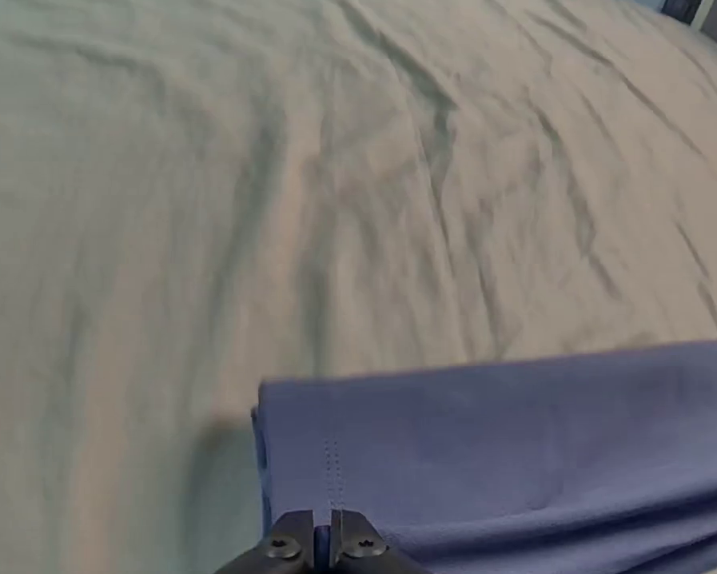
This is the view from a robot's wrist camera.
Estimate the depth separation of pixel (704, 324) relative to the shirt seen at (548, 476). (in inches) 3.3
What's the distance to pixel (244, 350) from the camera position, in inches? 7.2
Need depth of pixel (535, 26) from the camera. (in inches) 20.4
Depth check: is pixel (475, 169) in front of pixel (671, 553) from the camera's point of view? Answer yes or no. No.
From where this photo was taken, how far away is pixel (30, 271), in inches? 7.3
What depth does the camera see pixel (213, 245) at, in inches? 8.3
